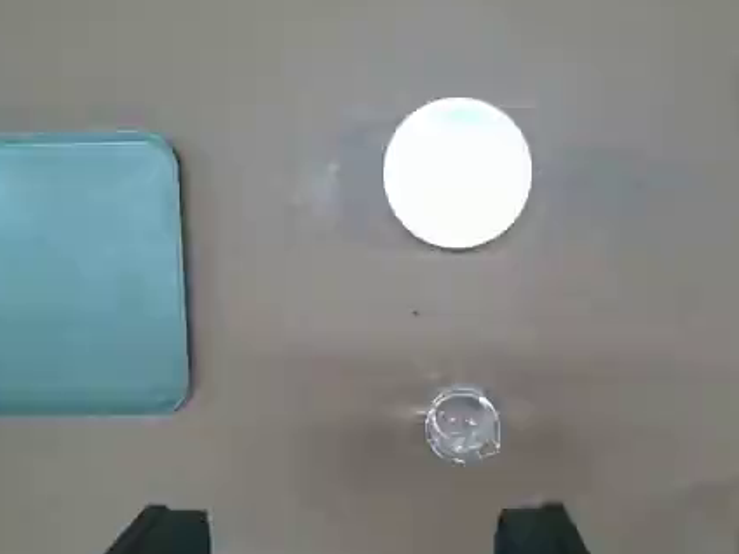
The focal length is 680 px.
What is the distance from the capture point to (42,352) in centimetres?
62.4

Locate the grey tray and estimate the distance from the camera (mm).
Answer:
(4,274), 621 mm

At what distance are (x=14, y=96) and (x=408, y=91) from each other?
34.7 centimetres

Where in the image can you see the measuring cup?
(462, 424)

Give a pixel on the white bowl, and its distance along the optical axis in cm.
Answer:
(455,175), 58.1 cm

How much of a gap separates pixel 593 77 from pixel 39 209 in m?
0.500

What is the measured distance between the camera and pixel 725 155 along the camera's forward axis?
1.876 feet

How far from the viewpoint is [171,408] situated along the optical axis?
2.033ft

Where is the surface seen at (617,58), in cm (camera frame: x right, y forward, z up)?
(21.3, 57.4, 18.7)

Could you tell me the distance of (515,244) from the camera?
0.591 metres

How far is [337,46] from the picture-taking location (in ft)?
1.935

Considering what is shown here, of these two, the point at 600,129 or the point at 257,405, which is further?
the point at 257,405

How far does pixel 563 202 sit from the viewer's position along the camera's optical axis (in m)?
0.585

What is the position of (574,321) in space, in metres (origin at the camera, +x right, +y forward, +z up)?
(0.183, 0.591, -0.040)

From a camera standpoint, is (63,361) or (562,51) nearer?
(562,51)

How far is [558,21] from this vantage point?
575 mm

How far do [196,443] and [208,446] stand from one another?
0.038 ft

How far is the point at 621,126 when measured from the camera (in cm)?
57.7

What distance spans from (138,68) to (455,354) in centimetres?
37.5

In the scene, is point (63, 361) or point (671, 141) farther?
point (63, 361)
